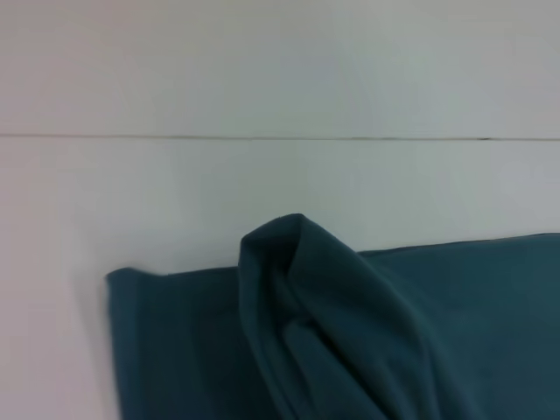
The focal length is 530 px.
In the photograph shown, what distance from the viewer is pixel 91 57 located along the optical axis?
0.351 m

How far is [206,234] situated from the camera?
294 millimetres

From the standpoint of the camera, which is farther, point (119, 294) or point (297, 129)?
point (297, 129)

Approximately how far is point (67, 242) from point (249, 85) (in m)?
0.190

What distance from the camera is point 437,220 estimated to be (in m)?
0.372

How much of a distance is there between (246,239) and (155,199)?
5.6cm

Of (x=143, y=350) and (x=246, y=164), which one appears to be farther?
(x=246, y=164)

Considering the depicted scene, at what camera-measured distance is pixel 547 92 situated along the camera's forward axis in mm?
581

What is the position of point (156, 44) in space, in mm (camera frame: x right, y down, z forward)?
(-85, -121, 384)

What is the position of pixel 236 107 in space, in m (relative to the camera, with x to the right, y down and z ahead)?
(-0.026, -0.074, 0.372)

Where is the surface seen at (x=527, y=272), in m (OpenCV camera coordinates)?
(0.170, 0.040, 0.363)

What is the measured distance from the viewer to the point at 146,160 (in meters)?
0.312

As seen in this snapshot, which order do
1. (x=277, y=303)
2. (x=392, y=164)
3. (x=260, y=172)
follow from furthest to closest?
(x=392, y=164) → (x=260, y=172) → (x=277, y=303)

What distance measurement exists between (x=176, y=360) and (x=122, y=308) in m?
0.035

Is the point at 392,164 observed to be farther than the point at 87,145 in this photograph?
Yes

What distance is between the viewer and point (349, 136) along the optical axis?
1.310 feet

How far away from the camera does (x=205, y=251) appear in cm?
28.6

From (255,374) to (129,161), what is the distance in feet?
0.460

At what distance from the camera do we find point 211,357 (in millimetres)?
252

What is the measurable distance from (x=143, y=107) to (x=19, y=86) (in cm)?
7.1

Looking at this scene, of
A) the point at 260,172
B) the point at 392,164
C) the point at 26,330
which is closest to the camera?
the point at 26,330

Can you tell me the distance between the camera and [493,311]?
0.329 metres

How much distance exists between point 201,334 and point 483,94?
0.394 meters
